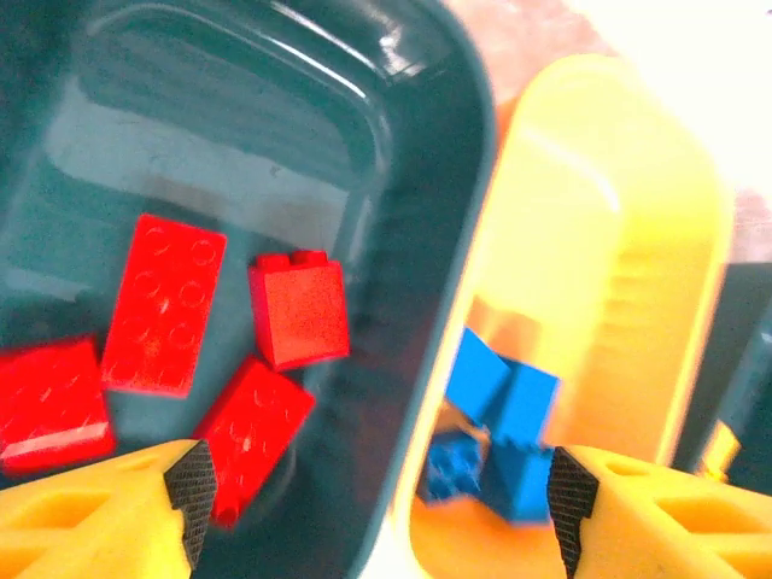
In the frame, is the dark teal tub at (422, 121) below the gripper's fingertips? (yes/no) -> No.
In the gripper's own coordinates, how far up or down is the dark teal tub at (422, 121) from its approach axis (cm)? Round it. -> The gripper's vertical error to the dark teal tub at (422, 121), expressed in its own frame, is 5 centimeters up.
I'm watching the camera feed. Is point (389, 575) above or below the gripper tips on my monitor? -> Point (389, 575) appears below the gripper tips in the frame.
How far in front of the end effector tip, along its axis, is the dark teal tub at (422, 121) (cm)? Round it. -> The dark teal tub at (422, 121) is 14 centimeters ahead.
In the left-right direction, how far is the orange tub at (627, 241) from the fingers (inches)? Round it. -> About 6 inches right.
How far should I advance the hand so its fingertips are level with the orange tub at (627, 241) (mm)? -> 215 millimeters ahead.
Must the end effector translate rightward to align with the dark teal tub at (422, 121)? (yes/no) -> yes
